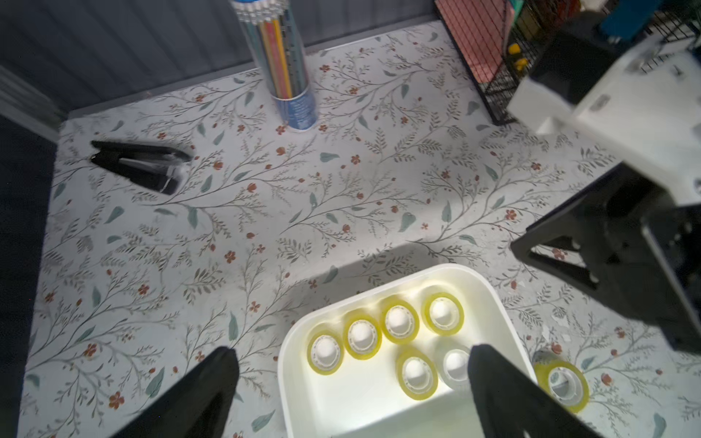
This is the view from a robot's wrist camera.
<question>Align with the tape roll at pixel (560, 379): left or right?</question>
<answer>My answer: right.</answer>
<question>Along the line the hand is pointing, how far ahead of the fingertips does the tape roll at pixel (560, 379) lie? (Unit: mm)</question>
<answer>It's 115 mm.</answer>
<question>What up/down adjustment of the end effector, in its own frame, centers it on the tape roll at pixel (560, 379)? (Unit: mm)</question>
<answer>The gripper should go 202 mm down.</answer>
